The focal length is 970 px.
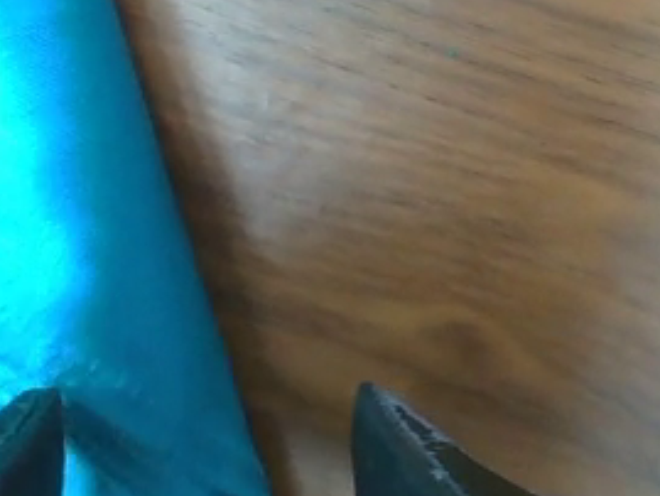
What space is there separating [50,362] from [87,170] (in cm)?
3.0

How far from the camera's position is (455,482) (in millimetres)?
104

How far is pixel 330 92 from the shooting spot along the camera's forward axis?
5.81 inches

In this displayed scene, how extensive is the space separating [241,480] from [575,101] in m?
0.08

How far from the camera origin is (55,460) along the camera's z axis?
0.441ft

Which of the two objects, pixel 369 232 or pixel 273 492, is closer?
pixel 369 232

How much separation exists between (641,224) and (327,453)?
0.06 metres

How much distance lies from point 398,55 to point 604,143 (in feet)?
0.10

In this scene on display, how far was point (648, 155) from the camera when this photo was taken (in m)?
0.14

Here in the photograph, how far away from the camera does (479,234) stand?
149mm

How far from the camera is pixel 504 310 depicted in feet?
0.50

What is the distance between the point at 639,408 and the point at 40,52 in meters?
0.10

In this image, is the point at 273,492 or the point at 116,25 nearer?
the point at 116,25

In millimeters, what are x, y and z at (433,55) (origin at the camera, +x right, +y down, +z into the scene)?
(14, -27, 142)

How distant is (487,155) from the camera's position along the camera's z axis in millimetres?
145

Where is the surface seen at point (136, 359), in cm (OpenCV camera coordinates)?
(-3.0, 1.7, 14.5)

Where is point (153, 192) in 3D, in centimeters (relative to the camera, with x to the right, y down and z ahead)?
(-2.7, -0.8, 14.7)

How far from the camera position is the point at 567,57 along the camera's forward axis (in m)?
0.14

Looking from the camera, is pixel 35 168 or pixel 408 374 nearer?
pixel 35 168

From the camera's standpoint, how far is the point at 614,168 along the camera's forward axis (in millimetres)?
141

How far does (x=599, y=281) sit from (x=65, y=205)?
0.260 feet
